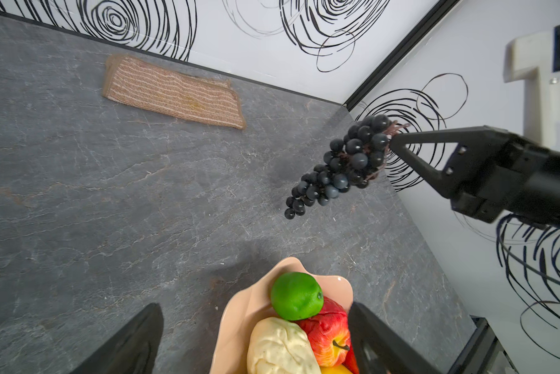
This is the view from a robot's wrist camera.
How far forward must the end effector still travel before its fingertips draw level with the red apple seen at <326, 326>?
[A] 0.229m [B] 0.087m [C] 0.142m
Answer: B
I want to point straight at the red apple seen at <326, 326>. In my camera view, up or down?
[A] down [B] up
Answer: A
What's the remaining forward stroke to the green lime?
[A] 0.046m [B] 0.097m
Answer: B
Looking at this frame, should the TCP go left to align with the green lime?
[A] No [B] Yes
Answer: A
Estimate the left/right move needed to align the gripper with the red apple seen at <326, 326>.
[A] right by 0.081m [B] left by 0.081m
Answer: A
